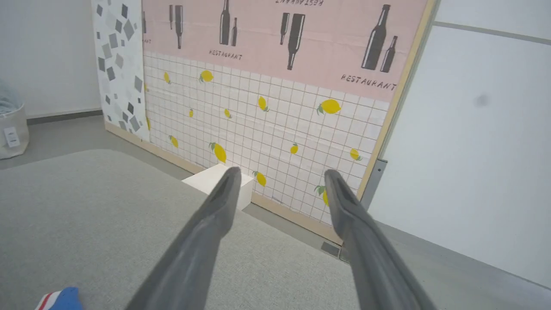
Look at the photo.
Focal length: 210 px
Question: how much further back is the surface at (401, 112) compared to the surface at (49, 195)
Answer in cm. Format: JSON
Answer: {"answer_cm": 43.2}

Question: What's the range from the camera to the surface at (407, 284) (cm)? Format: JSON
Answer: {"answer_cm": 5.5}

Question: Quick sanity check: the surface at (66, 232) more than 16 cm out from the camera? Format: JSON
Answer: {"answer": true}

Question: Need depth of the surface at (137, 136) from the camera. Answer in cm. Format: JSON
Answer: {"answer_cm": 143.9}

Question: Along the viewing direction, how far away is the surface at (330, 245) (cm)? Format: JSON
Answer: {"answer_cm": 89.5}

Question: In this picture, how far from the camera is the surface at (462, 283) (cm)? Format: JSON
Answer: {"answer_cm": 84.8}

